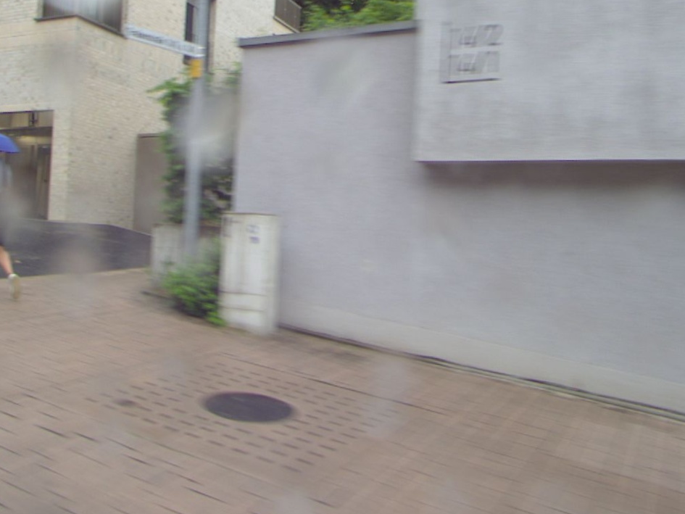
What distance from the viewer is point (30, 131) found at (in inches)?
908

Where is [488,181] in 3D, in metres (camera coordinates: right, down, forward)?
(1.37, -0.70, 6.99)

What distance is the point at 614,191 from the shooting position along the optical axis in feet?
21.5

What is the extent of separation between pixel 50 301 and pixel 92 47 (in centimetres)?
1099

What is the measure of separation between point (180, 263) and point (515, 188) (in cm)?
392

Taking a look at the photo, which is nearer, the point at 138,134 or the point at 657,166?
the point at 657,166

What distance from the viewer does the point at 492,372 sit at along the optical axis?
6926mm

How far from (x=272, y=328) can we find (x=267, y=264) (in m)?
0.66

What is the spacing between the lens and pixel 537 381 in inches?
267

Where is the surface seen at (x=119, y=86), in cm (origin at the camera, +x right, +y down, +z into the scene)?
(-574, -423, 1778)

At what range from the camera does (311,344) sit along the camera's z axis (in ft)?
24.1

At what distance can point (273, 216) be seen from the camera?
7.41 metres

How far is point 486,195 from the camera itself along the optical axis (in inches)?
276

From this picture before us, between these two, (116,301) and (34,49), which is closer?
(116,301)

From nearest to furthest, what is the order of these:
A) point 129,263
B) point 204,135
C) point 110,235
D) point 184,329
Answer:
point 184,329
point 204,135
point 129,263
point 110,235

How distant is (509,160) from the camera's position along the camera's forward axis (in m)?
6.61

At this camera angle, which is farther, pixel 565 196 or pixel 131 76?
pixel 131 76

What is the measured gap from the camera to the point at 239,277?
744 centimetres

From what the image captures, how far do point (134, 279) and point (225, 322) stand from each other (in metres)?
2.89

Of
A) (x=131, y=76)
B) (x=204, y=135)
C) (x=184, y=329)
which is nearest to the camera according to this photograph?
(x=184, y=329)

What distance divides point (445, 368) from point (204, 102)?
12.7 feet

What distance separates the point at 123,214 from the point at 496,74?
13.6m

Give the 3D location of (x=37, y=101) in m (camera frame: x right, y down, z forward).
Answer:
(-7.46, -3.66, 16.63)
